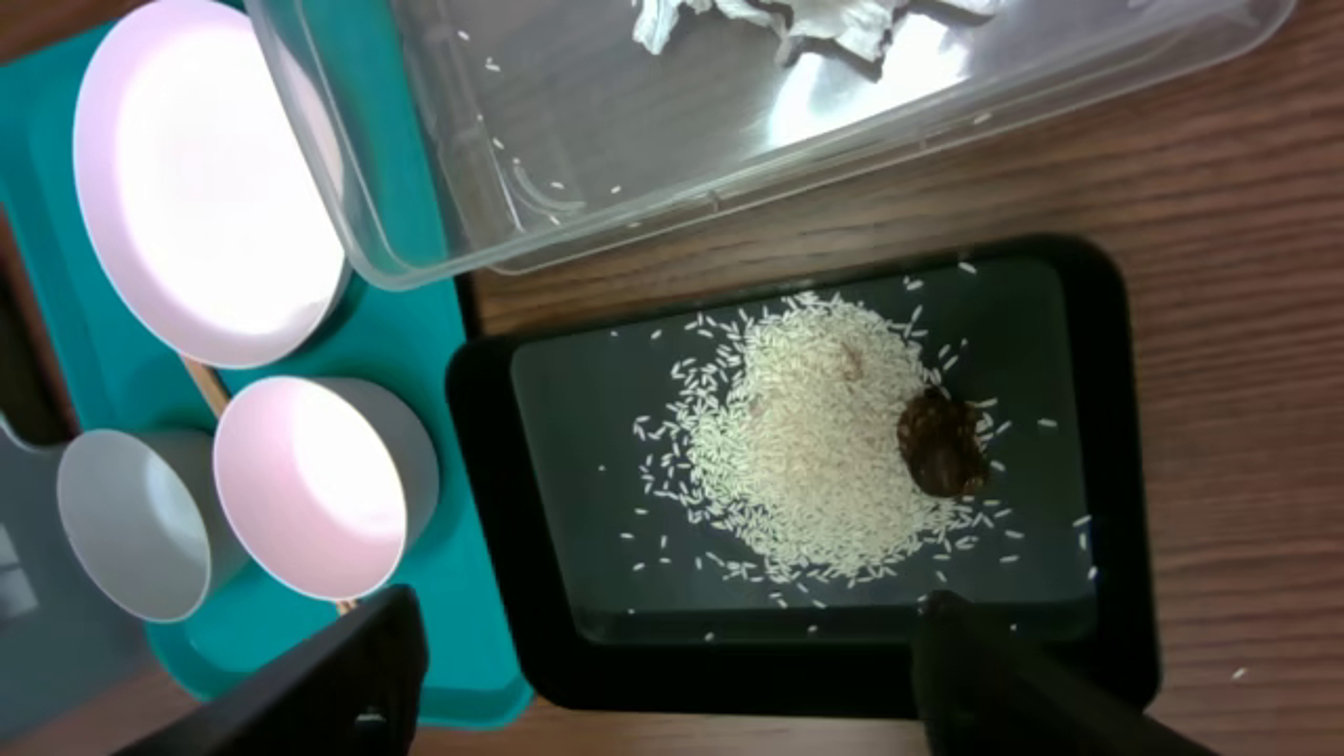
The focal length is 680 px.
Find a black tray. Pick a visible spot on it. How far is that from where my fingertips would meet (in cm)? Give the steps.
Where the fingertips would meet: pixel (664, 625), depth ≈ 9.5 cm
Black tray: pixel (553, 389), depth ≈ 33.8 cm
Forward = object depth - fingertip depth = 33.8 - 9.5 = 24.3 cm
Right of the fingertips ≈ -5.5 cm
Down from the fingertips ≈ -2.8 cm
Straight-line distance = sqrt(forward^2 + right^2 + down^2) = sqrt(24.3^2 + (-5.5)^2 + (-2.8)^2) = 25.1 cm
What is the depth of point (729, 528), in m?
0.325
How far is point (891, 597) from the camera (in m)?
0.308
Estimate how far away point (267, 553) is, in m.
0.365
